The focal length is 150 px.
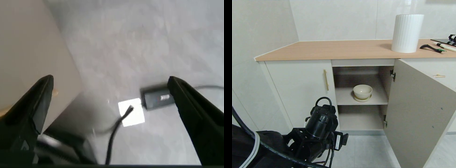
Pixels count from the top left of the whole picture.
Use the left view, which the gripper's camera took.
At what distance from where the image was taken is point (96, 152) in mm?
848

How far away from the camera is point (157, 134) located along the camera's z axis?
2.830 ft

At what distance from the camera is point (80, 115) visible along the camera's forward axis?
811mm

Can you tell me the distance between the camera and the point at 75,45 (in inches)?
30.22

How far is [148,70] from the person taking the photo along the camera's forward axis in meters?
0.815

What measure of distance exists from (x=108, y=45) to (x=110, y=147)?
1.816 feet

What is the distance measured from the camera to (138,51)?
2.649 ft

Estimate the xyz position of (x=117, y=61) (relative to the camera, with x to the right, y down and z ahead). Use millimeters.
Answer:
(26, -114, 800)

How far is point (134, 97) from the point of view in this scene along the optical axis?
820mm

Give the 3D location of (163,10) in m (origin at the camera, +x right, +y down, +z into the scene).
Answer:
(0.263, -0.377, 0.801)

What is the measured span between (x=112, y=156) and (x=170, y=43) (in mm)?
687

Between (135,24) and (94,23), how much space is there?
209 mm

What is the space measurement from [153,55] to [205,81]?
30.9 cm

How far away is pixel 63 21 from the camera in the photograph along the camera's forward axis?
75.2cm

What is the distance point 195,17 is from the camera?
2.700ft

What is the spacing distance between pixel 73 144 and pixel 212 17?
36.19 inches

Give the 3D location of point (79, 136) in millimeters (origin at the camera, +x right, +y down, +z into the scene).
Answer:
(-179, 288, 826)

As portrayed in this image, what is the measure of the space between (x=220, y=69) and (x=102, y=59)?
2.050ft
